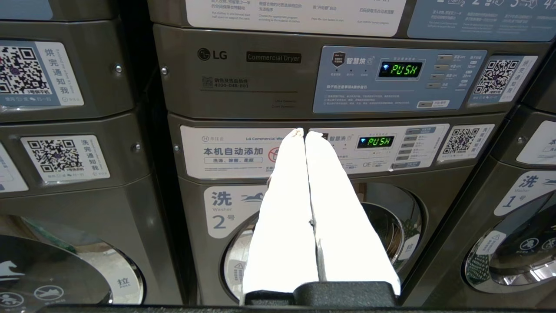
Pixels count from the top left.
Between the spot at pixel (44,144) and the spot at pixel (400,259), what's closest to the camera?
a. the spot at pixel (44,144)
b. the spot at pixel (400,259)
a.
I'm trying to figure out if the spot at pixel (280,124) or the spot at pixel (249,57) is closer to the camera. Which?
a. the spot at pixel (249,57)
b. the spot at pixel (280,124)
a.
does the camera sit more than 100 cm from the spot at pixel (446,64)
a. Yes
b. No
b.
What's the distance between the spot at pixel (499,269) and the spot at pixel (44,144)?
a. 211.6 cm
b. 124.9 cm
b.
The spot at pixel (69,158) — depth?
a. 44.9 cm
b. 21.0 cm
a.
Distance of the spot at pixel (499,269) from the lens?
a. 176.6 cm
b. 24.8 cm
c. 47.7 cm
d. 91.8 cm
d.
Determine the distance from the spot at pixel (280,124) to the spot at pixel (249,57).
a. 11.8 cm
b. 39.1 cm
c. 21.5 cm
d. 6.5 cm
a.
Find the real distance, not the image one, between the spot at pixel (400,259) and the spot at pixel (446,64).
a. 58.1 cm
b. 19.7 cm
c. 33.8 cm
a.
